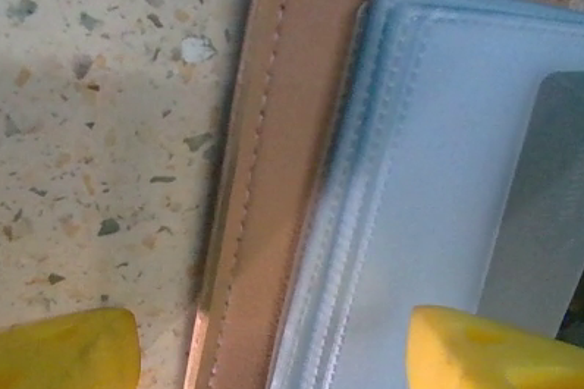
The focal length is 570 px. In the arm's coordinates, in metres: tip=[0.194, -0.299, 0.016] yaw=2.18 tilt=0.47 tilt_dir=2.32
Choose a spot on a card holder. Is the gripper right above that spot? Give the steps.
Card holder: pixel (266, 141)
Going straight down, the gripper lands at: (255, 320)
Gap right in the image ≈ 0.003 m
Gap up in the image ≈ 0.034 m
Image right, in the arm's axes = (cos(yaw), sin(yaw)) = (cos(2.18), sin(2.18)) = (-0.572, 0.820)
Image up, in the arm's axes = (-sin(yaw), cos(yaw)) = (-0.820, -0.572)
Move = gap right × image right + gap up × image up = 0.003 × (-0.572, 0.820) + 0.034 × (-0.820, -0.572) = (-0.030, -0.017) m
Goal = tip + move = (0.194, -0.299) + (-0.030, -0.017) = (0.164, -0.316) m
Distance to move = √((-0.030)² + (-0.017)²) = 0.034 m
Lined up (within 0.02 m)? 0.034 ≥ 0.02, so no
